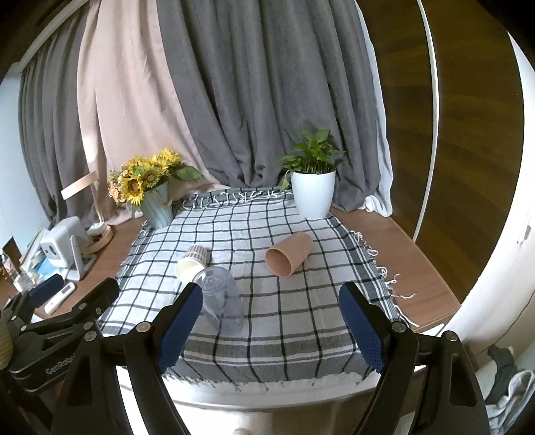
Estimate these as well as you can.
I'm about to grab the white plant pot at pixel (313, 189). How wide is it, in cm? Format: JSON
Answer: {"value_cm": 12.0}
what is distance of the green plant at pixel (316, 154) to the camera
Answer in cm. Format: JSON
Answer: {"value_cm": 52.6}
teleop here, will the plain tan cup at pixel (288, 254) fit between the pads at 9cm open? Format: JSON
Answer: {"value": true}
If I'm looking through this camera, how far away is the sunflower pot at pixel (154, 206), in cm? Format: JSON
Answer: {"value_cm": 63.8}
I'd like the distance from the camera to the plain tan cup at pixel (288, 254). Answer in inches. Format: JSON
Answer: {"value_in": 16.5}
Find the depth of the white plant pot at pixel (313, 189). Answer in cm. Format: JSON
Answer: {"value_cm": 58.3}
